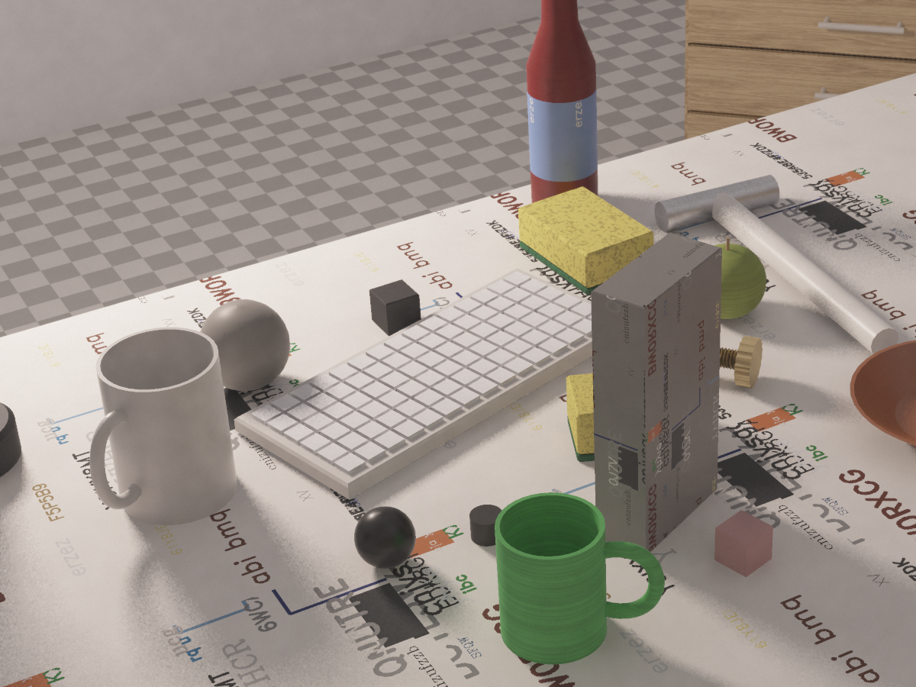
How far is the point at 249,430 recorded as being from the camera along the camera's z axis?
138.1cm

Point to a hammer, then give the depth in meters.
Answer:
[775,252], 1.543 meters

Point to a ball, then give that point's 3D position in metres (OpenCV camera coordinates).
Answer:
[385, 537], at (-0.048, 0.127, 1.225)

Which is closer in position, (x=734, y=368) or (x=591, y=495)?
(x=591, y=495)

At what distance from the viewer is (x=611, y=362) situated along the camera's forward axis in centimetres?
118.3

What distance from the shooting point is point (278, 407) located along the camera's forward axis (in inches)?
54.91

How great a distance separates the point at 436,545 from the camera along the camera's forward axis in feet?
4.161

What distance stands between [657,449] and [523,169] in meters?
2.349

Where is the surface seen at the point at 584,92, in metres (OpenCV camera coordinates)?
(0.108, -0.214, 1.597)

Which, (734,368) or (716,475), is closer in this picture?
(716,475)

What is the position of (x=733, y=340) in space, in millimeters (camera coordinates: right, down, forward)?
(217, -2, 1470)

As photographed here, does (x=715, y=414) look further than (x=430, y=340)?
No

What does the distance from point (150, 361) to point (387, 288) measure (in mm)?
251

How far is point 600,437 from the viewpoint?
1.219 metres

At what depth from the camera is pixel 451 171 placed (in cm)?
353.9

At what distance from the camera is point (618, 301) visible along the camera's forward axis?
1.155m

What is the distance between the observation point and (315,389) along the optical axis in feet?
4.633

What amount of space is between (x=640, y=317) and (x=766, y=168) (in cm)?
61.6

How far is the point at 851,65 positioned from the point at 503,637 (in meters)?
2.270
